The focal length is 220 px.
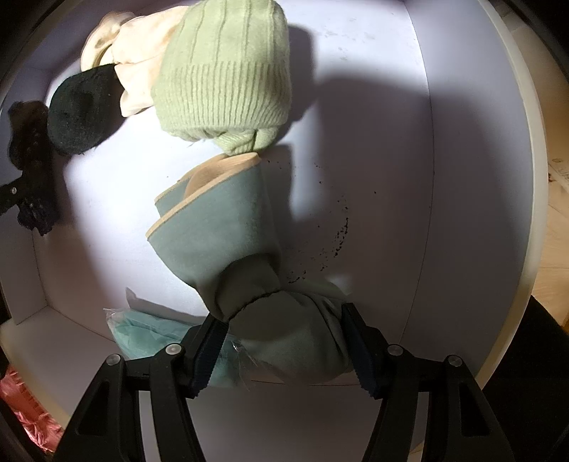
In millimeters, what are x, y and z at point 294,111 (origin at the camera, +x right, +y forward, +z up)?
(6, 104, 75)

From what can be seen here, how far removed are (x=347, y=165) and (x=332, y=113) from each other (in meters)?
0.032

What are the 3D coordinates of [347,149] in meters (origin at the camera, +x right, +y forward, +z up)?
(0.035, 0.108, 0.054)

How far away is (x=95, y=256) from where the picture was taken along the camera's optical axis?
0.449ft

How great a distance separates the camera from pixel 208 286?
0.086 m

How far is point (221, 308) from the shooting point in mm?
89

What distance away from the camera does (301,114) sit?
0.104 m

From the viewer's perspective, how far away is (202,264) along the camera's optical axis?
83 mm

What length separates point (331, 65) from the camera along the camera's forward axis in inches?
3.70

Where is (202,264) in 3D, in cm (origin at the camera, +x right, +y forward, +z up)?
(-3.2, 8.3, -0.7)

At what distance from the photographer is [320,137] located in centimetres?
10.7

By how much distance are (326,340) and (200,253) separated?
70 mm

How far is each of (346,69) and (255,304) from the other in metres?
0.137

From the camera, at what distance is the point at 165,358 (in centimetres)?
6.1

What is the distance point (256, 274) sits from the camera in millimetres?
89

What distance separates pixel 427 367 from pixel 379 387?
20 millimetres
